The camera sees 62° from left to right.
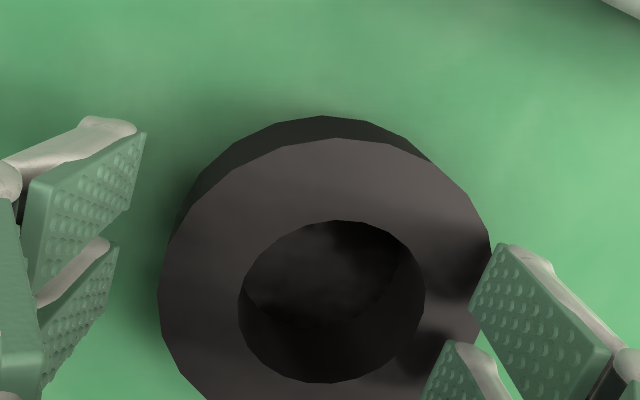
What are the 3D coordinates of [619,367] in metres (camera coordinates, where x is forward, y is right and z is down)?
(0.089, 0.051, 0.028)

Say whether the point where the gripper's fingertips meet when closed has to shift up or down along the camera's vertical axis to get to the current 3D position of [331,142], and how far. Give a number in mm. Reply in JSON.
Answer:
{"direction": "up", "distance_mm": 36}

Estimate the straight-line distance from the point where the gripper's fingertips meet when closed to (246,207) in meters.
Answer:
0.024

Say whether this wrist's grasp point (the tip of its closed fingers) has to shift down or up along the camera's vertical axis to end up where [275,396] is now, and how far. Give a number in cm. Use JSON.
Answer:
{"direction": "down", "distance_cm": 3.2}

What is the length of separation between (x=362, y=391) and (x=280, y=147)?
0.248 feet

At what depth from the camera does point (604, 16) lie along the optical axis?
0.487ft

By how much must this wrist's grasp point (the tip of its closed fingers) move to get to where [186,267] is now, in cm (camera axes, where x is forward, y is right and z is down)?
(0.3, -2.8, -0.6)

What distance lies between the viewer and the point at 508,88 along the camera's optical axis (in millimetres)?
152

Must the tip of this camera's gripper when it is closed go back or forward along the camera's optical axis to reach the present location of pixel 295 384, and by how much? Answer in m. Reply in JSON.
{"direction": "forward", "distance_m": 0.019}

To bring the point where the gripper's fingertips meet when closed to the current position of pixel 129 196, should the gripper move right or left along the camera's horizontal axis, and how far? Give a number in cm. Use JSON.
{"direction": "left", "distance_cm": 4.0}

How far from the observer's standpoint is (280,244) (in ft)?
0.519

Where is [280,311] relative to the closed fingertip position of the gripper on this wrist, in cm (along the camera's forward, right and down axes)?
(4.0, -0.7, 1.3)

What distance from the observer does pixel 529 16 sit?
14.6 centimetres

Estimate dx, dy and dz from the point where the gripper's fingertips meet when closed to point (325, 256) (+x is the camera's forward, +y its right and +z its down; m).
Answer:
(0.035, 0.007, -0.005)

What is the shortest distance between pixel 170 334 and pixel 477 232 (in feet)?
0.276

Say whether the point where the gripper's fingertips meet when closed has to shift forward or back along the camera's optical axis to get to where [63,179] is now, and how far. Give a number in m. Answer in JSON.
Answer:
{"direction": "back", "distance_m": 0.044}

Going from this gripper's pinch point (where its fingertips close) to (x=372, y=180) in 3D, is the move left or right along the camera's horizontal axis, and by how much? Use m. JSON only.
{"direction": "right", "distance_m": 0.018}

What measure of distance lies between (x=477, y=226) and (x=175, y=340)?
8.4 centimetres

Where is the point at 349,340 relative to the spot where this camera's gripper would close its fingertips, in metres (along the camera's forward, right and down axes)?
(0.036, 0.014, 0.021)

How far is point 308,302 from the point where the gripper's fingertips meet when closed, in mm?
41
